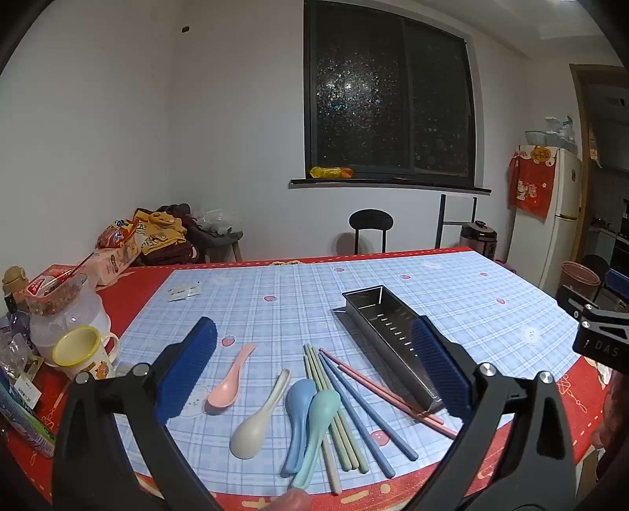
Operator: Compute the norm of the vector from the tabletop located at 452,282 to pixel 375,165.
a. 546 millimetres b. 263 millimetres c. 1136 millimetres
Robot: c. 1136 millimetres
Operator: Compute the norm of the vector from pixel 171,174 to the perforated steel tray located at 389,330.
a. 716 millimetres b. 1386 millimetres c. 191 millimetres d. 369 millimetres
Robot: b. 1386 millimetres
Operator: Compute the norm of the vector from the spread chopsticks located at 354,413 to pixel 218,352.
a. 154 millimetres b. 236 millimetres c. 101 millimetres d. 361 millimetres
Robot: b. 236 millimetres
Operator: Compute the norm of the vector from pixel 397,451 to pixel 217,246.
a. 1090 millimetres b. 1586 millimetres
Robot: a. 1090 millimetres
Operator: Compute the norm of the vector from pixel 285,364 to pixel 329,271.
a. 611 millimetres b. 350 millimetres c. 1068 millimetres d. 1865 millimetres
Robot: b. 350 millimetres
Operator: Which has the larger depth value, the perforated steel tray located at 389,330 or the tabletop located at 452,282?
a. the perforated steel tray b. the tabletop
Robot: b. the tabletop
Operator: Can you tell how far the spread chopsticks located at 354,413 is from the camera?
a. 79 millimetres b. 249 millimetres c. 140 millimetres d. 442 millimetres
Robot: b. 249 millimetres
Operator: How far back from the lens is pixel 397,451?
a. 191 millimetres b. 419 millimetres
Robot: a. 191 millimetres
